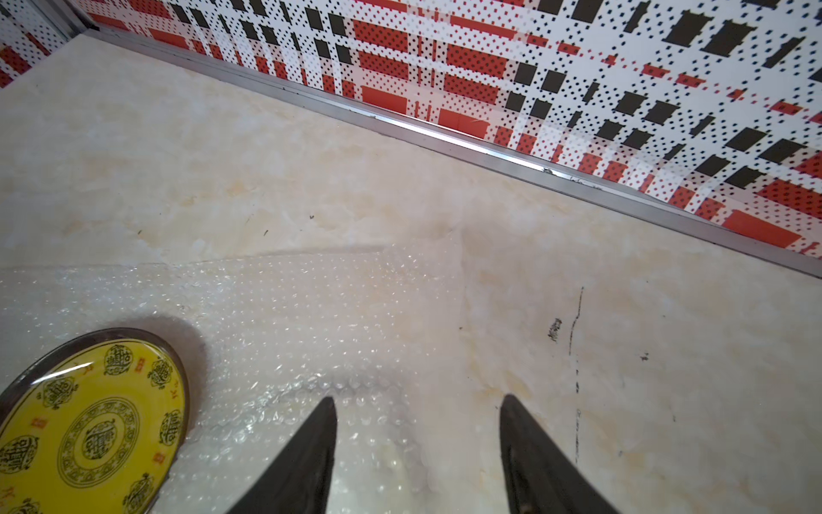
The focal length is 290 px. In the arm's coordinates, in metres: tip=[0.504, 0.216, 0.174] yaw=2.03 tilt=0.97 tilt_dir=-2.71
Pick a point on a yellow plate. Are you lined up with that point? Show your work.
Yellow plate: at (95, 409)
Where the gripper would land if lowered vertically: (405, 421)
Gap right in the picture ~ -0.247 m
Gap up in the picture ~ 0.004 m
Picture right, in the arm's axes = (cos(yaw), sin(yaw)) = (cos(2.03), sin(2.03)) = (-0.443, 0.896)
Picture up, in the arm's axes = (-sin(yaw), cos(yaw)) = (-0.896, -0.443)
Move = gap right * picture right + gap up * picture up = -0.247 * (-0.443, 0.896) + 0.004 * (-0.896, -0.443) = (0.106, -0.223) m
New position = tip + move = (0.504, 0.216) + (0.106, -0.223) = (0.610, -0.007) m
Distance to move = sqrt(0.106**2 + (-0.223)**2) = 0.247 m
Lined up (within 0.02 m)? 0.247 >= 0.02, so no
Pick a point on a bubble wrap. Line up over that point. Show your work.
Bubble wrap: at (284, 330)
Where the gripper would land if lowered vertically: (405, 421)
Gap right in the picture ~ -0.111 m
Gap up in the picture ~ 0.065 m
Picture right, in the arm's axes = (cos(yaw), sin(yaw)) = (cos(2.03), sin(2.03)) = (-0.443, 0.896)
Picture up, in the arm's axes = (-sin(yaw), cos(yaw)) = (-0.896, -0.443)
Move = gap right * picture right + gap up * picture up = -0.111 * (-0.443, 0.896) + 0.065 * (-0.896, -0.443) = (-0.009, -0.128) m
New position = tip + move = (0.504, 0.216) + (-0.009, -0.128) = (0.495, 0.088) m
Distance to move = sqrt((-0.009)**2 + (-0.128)**2) = 0.128 m
Lined up before moving (within 0.02 m)? 0.128 >= 0.02, so no
